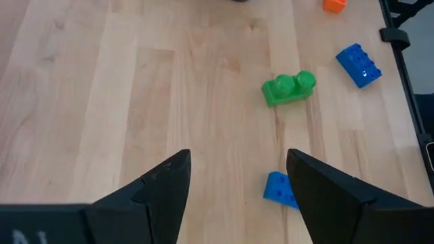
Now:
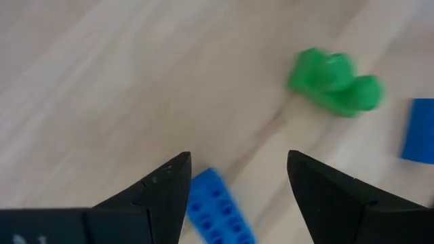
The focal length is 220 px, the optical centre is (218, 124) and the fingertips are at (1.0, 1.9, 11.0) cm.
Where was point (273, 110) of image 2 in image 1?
[273, 121]
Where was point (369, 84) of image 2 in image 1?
[302, 75]
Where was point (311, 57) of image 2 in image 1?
[268, 86]
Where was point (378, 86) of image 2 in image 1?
[308, 72]
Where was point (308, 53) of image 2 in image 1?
[265, 86]
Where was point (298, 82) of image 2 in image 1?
[271, 101]
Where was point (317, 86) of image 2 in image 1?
[281, 96]
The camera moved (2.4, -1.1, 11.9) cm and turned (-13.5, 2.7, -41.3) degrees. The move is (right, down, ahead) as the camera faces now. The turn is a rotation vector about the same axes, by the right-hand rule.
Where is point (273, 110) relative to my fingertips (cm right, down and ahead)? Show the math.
Same point in image 1: (273, 121)
Lens distortion: small
With the camera's turn undone = (273, 121) rotated by (13.5, -2.7, 41.3) degrees = (270, 107)
Parallax in x = 270 - 273 = -3 px, too small to triangulate
Depth by eye ≈ 17.8 cm
Right of the camera = (x - centre x) * depth / focal length = (273 - 218) * 17.8 / 220 = 4.5 cm
Down from the camera = (y - centre y) * depth / focal length = (110 - 124) * 17.8 / 220 = -1.1 cm
Offset = (right, down, depth) - fingertips = (4.5, -1.1, 17.8) - (1.0, 1.9, 11.0) = (3.5, -3.0, 6.8) cm
Would closing now pinch that exact spot? no
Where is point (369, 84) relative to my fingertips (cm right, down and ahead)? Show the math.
Same point in image 1: (302, 75)
Lens distortion: small
With the camera's turn undone = (302, 75) rotated by (13.5, -2.7, 41.3) degrees = (324, 92)
Parallax in x = 324 - 369 = -45 px
Pixels from centre = 324 - 218 = 106 px
Depth = (focal length * move right - pixels from centre * move ahead) / parallax = (220 * 2.4 - 106 * 11.9) / (-45) = (528 - 1261.4) / (-45) = -733.4 / (-45) = 16.3 cm
Right of the camera = (x - centre x) * depth / focal length = (369 - 218) * 16.3 / 220 = 11.2 cm
Down from the camera = (y - centre y) * depth / focal length = (84 - 124) * 16.3 / 220 = -3.0 cm
Offset = (right, down, depth) - fingertips = (11.2, -3.0, 16.3) - (1.0, 1.9, 11.0) = (10.2, -4.9, 5.3) cm
Would closing now pinch that exact spot? no
